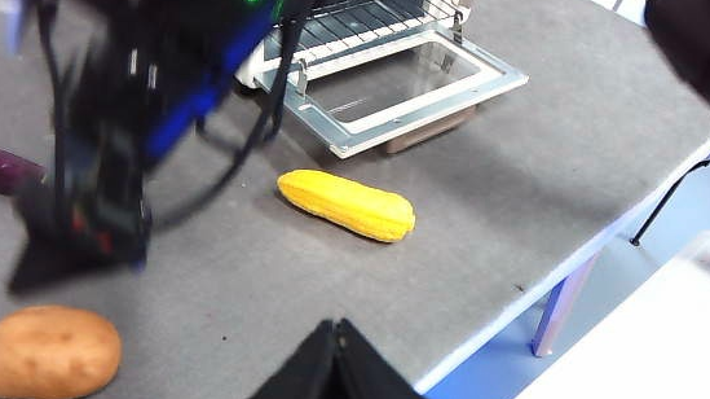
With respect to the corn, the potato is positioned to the left in the frame.
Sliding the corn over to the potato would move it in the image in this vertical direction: down.
